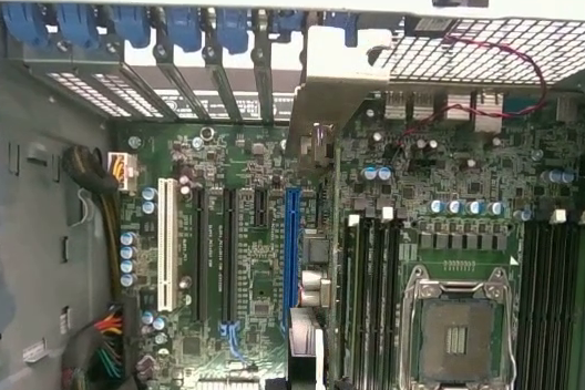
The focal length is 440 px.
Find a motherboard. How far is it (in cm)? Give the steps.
Position in the image: (411, 240)
Edge pixels: (122, 261), (581, 290)
Span in the image = √((581 - 122)² + (290 - 261)²) = 460 px
True span ≈ 31.5 cm
Depth = focal length × true span / span in the image = 440 × 31.5 / 460 = 30.1 cm
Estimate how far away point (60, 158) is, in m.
0.229
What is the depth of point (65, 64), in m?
0.182
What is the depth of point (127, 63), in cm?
18.5
